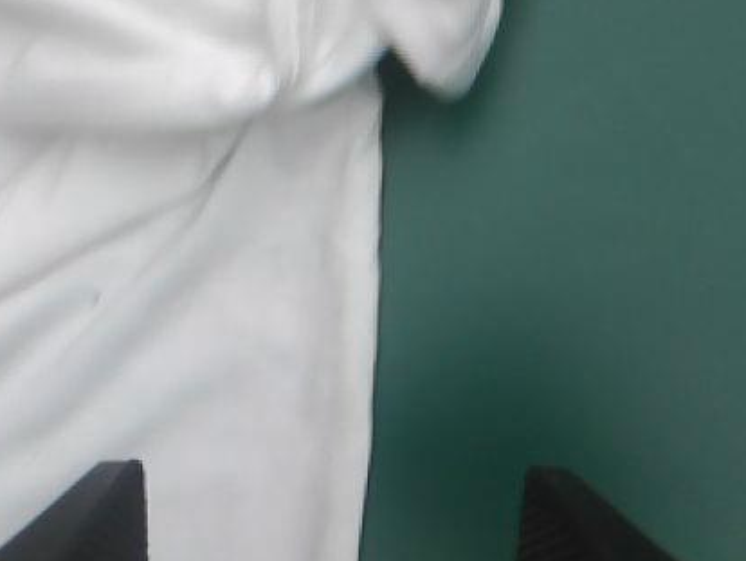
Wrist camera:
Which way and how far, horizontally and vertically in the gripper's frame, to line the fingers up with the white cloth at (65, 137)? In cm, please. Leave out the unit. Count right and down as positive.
-7.4, -2.5

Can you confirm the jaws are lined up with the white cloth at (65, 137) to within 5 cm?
No.

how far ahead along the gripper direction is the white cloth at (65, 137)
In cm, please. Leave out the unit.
14.8

